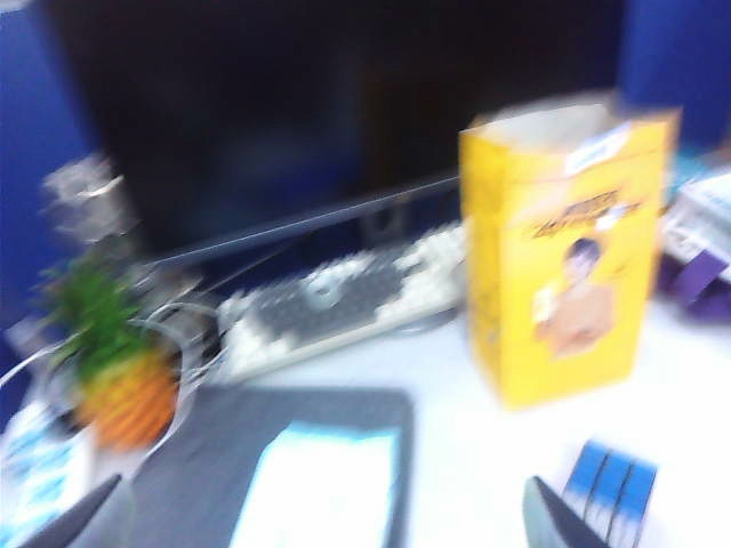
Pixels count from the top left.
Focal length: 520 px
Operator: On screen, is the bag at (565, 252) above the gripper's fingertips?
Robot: Yes.
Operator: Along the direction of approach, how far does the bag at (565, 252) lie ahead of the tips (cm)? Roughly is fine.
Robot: 36 centimeters.
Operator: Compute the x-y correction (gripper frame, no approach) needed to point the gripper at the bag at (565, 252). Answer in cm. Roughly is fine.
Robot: 18 centimeters to the right, then 13 centimeters down.
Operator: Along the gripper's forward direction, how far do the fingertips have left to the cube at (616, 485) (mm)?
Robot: 216 millimeters.
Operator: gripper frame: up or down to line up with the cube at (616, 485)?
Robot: Down.
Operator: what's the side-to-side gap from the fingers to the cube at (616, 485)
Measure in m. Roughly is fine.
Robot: 0.20 meters to the right.
